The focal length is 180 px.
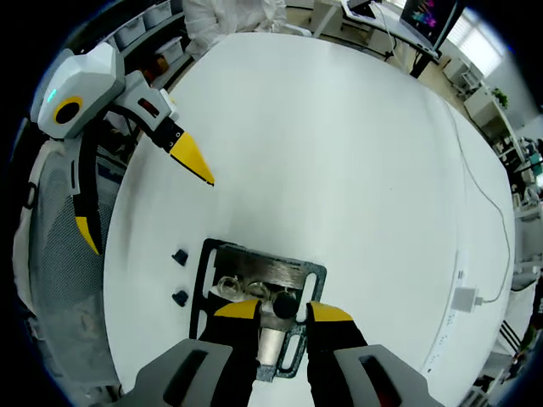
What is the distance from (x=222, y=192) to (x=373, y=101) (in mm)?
291

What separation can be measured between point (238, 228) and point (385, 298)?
0.659 feet

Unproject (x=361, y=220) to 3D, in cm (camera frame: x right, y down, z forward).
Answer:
(9.7, 0.6, 19.9)

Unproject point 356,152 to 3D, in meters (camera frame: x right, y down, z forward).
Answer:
(0.103, -0.084, 0.215)

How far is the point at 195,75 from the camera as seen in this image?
9.44 inches

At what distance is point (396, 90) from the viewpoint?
253 mm

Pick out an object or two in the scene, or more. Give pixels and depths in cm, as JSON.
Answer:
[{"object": "dark rubber stopper", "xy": [284, 304], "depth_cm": 11.9}]

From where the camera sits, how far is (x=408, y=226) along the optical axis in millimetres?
200

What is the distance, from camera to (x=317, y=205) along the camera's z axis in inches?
7.88

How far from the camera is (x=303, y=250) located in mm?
190

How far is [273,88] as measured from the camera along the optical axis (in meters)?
0.23

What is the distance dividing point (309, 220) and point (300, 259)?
0.140ft

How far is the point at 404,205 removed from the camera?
0.20 meters

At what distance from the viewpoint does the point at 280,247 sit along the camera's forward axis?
190 mm

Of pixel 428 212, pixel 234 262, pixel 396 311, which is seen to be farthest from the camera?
pixel 428 212

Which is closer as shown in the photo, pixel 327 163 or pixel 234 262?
pixel 234 262

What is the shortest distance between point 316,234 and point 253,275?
86 millimetres

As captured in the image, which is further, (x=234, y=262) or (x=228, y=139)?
(x=228, y=139)
